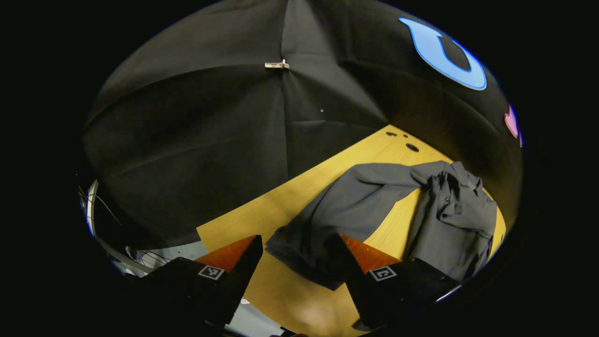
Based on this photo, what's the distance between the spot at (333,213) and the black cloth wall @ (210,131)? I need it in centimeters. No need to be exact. 49
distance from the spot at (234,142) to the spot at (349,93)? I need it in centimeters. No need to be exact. 51
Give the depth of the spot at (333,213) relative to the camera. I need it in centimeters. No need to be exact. 20
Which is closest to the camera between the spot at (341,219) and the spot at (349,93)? spot at (341,219)
